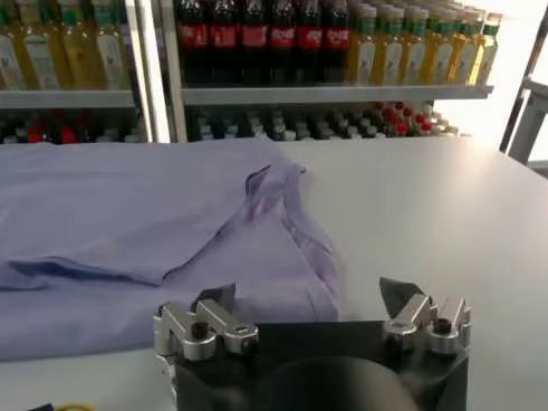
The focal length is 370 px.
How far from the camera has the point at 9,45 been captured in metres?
0.843

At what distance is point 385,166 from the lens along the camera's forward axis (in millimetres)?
414

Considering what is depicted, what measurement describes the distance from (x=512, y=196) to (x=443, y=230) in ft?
0.379

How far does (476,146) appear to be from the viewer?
46.9 centimetres

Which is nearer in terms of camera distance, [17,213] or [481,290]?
[481,290]

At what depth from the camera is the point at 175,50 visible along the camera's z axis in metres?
0.865

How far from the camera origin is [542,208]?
13.54 inches

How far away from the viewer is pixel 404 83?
1.001m

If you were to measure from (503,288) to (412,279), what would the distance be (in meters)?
0.065

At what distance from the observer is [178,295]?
0.792 feet

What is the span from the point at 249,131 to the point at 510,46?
1.235 metres

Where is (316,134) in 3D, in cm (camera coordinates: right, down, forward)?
(13.2, -21.7, 113.4)

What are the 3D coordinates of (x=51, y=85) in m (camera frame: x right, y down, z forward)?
(-0.514, -0.278, 0.894)

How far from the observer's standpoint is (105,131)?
3.577 feet

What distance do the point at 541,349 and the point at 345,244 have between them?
14.4cm

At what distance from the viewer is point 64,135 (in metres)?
0.965

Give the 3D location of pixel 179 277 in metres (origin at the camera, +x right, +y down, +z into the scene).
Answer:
(-0.064, 0.049, 0.256)

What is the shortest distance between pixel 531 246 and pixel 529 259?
0.068 ft

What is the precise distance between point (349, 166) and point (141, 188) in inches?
8.62

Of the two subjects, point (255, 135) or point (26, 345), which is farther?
point (255, 135)

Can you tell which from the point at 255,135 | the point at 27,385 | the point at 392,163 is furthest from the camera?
the point at 255,135

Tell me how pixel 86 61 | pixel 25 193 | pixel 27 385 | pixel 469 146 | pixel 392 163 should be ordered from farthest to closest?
pixel 86 61 → pixel 469 146 → pixel 392 163 → pixel 25 193 → pixel 27 385

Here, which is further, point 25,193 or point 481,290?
point 25,193
